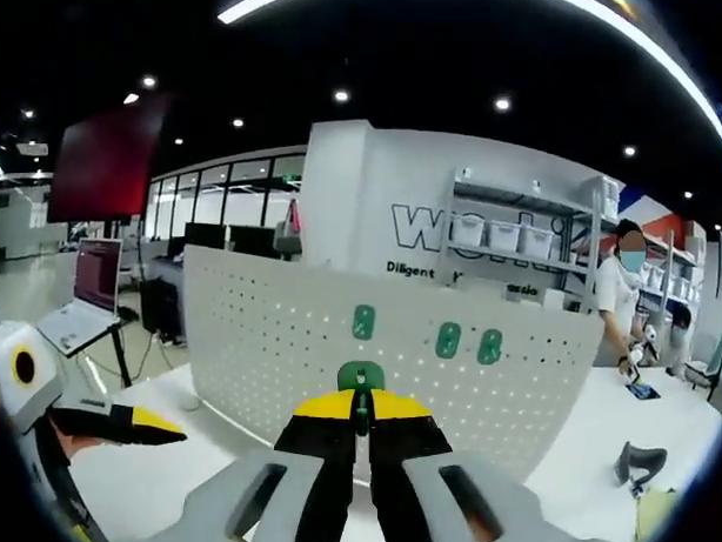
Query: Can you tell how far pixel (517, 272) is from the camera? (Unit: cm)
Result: about 229.5 cm
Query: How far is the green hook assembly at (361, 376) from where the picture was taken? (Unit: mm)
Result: about 121 mm
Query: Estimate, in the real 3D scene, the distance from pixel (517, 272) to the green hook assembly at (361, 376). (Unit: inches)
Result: about 108.4 in
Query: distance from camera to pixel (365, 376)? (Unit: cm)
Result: about 12.1 cm
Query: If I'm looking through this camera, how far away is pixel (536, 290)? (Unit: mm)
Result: about 2220 mm
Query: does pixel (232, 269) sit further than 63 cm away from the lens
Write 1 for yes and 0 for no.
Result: 0
